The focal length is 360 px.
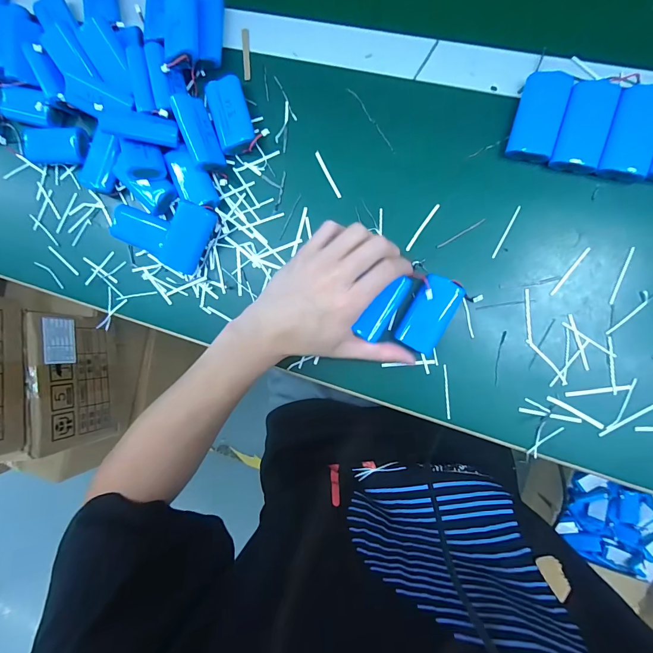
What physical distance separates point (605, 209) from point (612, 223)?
13 millimetres

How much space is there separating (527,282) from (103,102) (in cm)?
43.9

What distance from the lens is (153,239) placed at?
37.1 cm

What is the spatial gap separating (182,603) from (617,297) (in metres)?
0.42

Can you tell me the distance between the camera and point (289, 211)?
1.198 feet

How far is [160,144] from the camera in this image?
0.36 metres

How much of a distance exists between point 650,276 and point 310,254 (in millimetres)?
287

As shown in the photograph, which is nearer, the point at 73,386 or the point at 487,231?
the point at 487,231

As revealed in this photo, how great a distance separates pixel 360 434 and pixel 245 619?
0.966 ft

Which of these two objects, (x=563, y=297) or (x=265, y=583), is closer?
(x=265, y=583)

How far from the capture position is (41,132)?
1.313 ft

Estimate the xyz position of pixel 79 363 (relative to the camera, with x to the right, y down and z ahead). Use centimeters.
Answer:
(-39.9, 5.9, 59.0)

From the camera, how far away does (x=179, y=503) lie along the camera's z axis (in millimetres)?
1080

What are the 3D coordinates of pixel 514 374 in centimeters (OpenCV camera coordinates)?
(17.0, 4.3, 32.8)

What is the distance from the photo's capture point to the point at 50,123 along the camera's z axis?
0.40m

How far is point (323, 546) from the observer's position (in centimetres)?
32.6

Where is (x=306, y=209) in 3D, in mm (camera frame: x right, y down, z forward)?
(-20, -117, 361)

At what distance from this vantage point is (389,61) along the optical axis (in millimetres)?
343

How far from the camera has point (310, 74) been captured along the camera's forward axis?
356 millimetres

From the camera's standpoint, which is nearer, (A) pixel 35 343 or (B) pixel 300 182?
(B) pixel 300 182

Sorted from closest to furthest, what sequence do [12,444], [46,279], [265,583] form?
[265,583] < [46,279] < [12,444]

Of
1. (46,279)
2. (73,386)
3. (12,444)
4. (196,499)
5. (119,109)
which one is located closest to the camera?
(119,109)

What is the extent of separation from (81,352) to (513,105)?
26.41 inches
